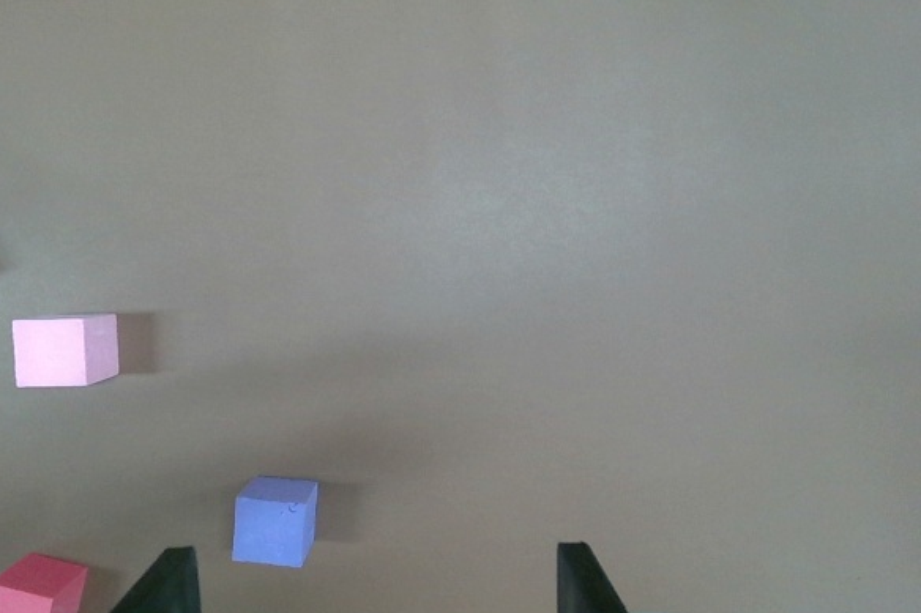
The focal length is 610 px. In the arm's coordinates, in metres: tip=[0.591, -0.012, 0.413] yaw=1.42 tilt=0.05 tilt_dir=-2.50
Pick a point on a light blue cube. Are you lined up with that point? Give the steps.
Light blue cube: at (275, 508)
Going straight down, the gripper lands at: (420, 357)
Offset right in the picture ≈ -0.126 m
Offset up in the picture ≈ -0.123 m
Picture right, in the arm's axes = (cos(yaw), sin(yaw)) = (cos(1.42), sin(1.42)) = (0.150, 0.989)
Picture up, in the arm's axes = (-sin(yaw), cos(yaw)) = (-0.989, 0.150)
Move = offset right * picture right + offset up * picture up = -0.126 * (0.150, 0.989) + (-0.123) * (-0.989, 0.150) = (0.103, -0.143) m
New position = tip + move = (0.591, -0.012) + (0.103, -0.143) = (0.694, -0.155) m
Distance to move = sqrt(0.103^2 + (-0.143)^2) = 0.176 m
Lined up (within 0.02 m)? 0.176 >= 0.02, so no
